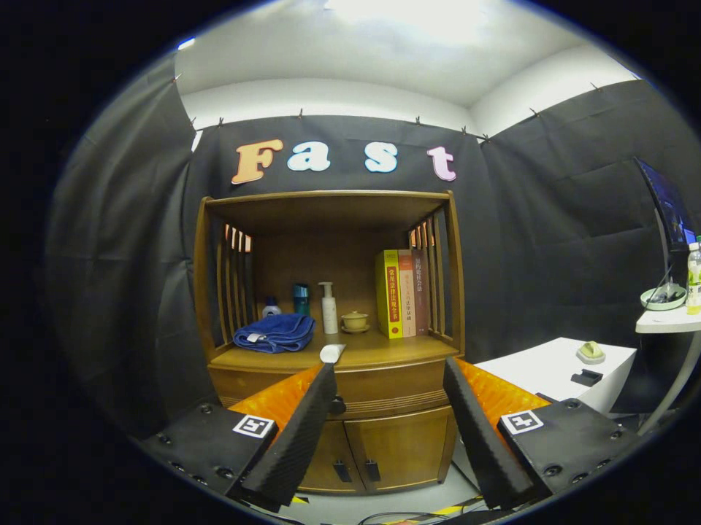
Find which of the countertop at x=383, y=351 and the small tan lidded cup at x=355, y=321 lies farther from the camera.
The small tan lidded cup.

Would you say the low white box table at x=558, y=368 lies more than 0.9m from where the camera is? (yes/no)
No.

